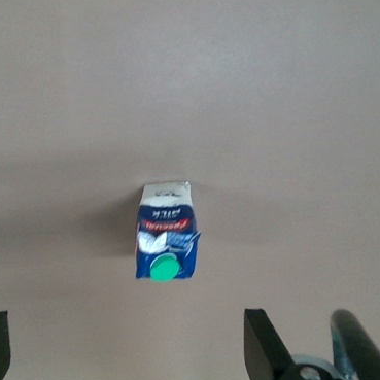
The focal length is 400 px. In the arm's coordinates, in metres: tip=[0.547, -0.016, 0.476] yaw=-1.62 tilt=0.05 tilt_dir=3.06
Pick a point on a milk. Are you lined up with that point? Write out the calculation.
Milk: at (167, 244)
Going straight down, the gripper lands at: (143, 161)
Offset right in the image: about 0.028 m
Offset up in the image: about -0.069 m
Image right, in the arm's axes = (cos(yaw), sin(yaw)) = (cos(-1.62), sin(-1.62)) = (-0.049, -0.999)
Image up, in the arm's axes = (-sin(yaw), cos(yaw)) = (0.999, -0.049)
Move = offset right * image right + offset up * image up = 0.028 * (-0.049, -0.999) + (-0.069) * (0.999, -0.049) = (-0.070, -0.025) m
New position = tip + move = (0.547, -0.016) + (-0.070, -0.025) = (0.477, -0.041) m
Distance to move = sqrt((-0.070)^2 + (-0.025)^2) = 0.074 m
Lined up (within 0.02 m)? 0.074 >= 0.02, so no
